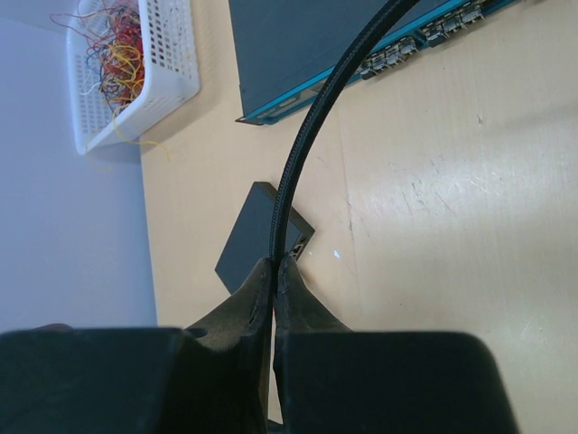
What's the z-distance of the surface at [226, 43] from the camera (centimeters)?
51.0
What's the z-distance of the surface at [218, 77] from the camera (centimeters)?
52.9
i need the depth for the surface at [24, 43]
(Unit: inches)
26.2
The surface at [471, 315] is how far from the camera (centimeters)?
29.8
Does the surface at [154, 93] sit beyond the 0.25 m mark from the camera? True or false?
True
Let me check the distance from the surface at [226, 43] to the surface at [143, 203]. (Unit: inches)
16.6
